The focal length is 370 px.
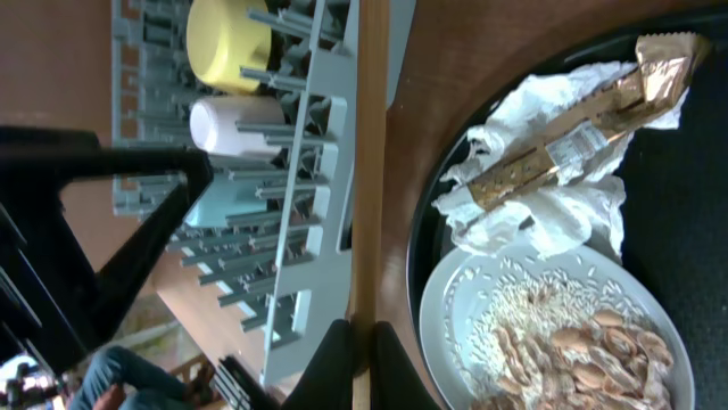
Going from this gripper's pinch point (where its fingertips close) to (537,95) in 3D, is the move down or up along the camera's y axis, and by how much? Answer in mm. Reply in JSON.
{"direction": "up", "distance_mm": 108}

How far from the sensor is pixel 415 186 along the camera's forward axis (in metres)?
0.35

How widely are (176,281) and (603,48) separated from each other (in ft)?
2.62

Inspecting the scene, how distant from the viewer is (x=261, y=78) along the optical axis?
0.37m

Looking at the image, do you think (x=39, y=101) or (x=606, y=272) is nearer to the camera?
(x=606, y=272)

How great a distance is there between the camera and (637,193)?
0.776ft

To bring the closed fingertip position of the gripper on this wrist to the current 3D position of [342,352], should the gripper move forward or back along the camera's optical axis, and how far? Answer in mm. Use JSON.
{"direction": "back", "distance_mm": 20}

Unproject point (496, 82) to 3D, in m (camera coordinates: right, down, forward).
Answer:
(0.108, -0.096, 0.291)

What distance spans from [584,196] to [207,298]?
0.64m

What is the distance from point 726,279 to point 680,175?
6.4 centimetres

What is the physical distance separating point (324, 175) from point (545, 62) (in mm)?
193

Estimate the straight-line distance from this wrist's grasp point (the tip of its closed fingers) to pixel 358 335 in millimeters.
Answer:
5

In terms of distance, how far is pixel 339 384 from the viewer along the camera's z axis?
63 mm

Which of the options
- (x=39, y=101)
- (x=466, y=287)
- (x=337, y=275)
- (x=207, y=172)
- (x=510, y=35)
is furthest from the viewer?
(x=39, y=101)

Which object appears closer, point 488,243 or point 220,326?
point 488,243

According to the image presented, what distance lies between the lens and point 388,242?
1.250 feet

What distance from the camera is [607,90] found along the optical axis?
22.9 centimetres

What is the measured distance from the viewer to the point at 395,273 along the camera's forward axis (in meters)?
0.38

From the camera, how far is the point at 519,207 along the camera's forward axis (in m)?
0.25

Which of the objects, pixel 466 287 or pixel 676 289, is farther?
pixel 466 287

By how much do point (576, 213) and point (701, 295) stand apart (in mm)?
86

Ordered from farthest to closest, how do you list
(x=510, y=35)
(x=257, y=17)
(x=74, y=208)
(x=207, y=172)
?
(x=74, y=208) > (x=257, y=17) > (x=510, y=35) > (x=207, y=172)

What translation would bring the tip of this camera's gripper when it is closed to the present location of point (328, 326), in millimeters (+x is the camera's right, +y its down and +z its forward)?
(-37, 105, 326)

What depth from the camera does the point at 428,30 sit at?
0.33m

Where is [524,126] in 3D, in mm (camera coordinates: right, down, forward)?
(115, -54, 258)

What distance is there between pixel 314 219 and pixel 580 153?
0.22m

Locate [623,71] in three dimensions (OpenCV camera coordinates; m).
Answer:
(0.161, -0.081, 0.223)
